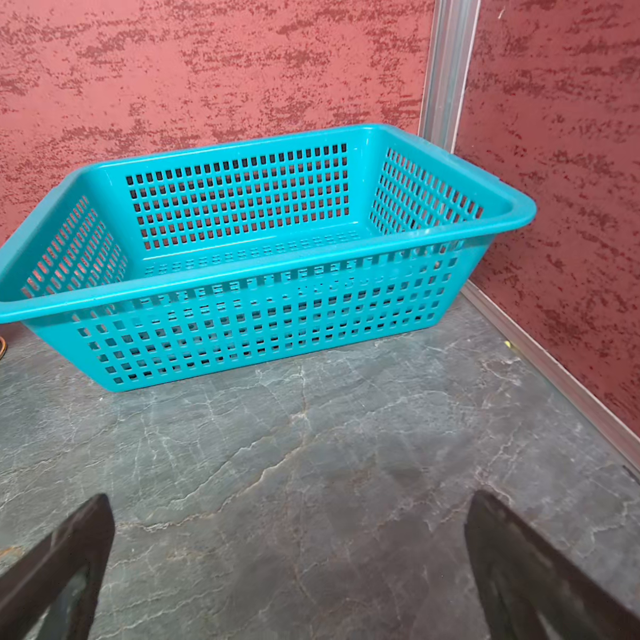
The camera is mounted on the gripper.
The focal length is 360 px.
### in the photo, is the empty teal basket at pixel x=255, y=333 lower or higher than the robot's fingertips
higher

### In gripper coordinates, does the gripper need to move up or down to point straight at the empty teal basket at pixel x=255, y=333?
down

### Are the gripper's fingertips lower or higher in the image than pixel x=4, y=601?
higher

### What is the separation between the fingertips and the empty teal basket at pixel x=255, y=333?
17 cm

